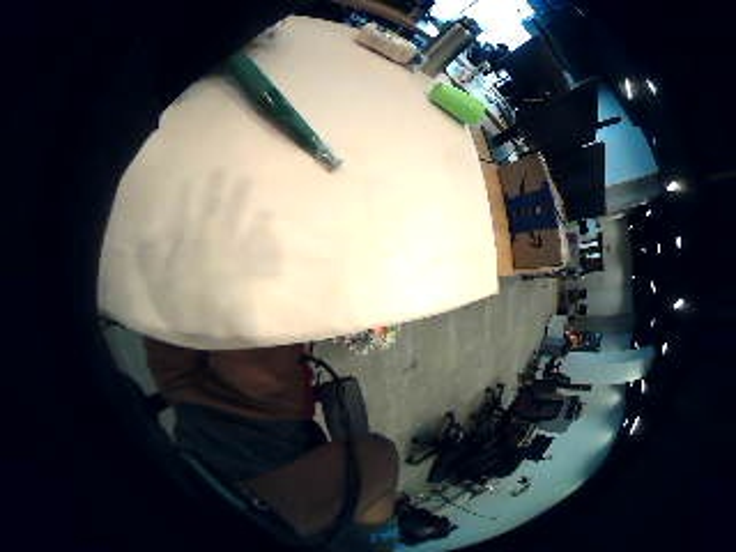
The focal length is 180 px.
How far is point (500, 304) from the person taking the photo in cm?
156.6

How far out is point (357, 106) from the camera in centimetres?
25.7

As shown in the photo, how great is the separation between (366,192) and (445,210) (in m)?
0.16

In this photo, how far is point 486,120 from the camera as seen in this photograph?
0.58 metres

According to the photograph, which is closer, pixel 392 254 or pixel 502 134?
pixel 392 254

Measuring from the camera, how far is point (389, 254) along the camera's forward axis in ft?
0.83

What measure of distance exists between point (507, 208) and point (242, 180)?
2.318 feet

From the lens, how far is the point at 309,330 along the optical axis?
0.20 m

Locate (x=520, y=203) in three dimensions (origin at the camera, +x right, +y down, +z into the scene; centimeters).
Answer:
(48.7, -15.7, 45.8)

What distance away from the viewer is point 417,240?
0.28m

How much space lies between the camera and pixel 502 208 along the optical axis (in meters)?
0.50

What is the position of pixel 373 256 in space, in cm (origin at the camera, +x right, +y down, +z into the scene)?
(0.3, 0.7, 24.1)

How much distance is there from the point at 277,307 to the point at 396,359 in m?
1.10

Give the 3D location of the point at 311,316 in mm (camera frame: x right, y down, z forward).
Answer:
(-72, 78, 199)

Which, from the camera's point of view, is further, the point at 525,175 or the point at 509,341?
the point at 509,341

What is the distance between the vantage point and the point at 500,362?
160.5 centimetres

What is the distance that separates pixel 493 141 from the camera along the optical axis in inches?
22.12

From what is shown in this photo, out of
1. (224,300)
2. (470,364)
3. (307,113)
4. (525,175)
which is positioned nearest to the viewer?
(224,300)

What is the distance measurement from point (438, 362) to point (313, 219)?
4.751 ft

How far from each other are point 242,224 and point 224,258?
4.4 cm

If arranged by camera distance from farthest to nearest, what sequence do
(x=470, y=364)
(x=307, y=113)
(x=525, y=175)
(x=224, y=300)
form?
(x=470, y=364) → (x=525, y=175) → (x=307, y=113) → (x=224, y=300)

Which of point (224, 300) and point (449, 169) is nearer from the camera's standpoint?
point (224, 300)

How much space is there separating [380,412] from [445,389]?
62.6 cm
